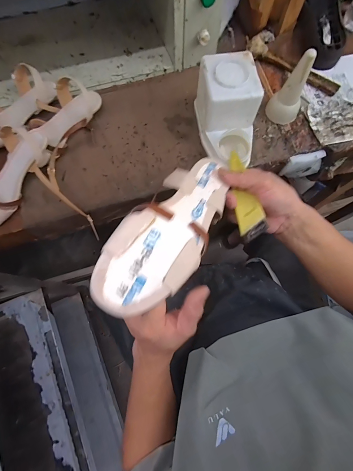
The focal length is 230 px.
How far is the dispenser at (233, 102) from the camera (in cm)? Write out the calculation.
Edges: (240, 51), (223, 164)
Actual size across the line of sight: about 22.9 cm
Size in the image = sqrt((240 - 223)^2 + (164 - 51)^2) = 114 px
Depth = focal length * actual size / size in the image = 230 * 22.9 / 114 = 46.2 cm
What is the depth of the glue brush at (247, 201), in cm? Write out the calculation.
Edges: (234, 150), (252, 240)
Actual size across the line of sight: about 12.2 cm
Size in the image = sqrt((252 - 234)^2 + (240 - 150)^2) = 92 px
Depth = focal length * actual size / size in the image = 230 * 12.2 / 92 = 30.5 cm
